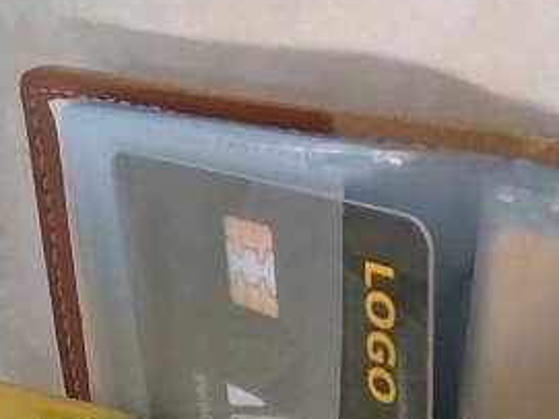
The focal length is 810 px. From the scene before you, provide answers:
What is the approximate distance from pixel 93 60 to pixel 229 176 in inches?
1.73

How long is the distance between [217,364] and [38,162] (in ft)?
0.188

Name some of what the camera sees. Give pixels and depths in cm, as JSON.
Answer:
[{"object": "dark credit card", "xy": [380, 323], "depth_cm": 8.3}]

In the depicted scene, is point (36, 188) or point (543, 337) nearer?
point (543, 337)

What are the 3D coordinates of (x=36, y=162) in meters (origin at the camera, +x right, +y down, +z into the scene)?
(-0.041, -0.008, 0.148)

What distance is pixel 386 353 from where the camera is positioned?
0.084 metres

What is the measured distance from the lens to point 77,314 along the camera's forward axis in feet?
0.479

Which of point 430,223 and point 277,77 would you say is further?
point 277,77

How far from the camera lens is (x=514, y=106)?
83mm

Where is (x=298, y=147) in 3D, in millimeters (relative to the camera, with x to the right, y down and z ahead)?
(2, -7, 93)

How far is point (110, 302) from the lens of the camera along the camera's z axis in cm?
13.0

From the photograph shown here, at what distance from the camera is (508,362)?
76mm

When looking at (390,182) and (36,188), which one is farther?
(36,188)

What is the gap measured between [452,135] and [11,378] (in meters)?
0.121

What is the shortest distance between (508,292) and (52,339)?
4.20 inches

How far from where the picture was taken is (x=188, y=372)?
0.379 feet

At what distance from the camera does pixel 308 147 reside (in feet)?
0.302

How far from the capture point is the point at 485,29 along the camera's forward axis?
0.084 m
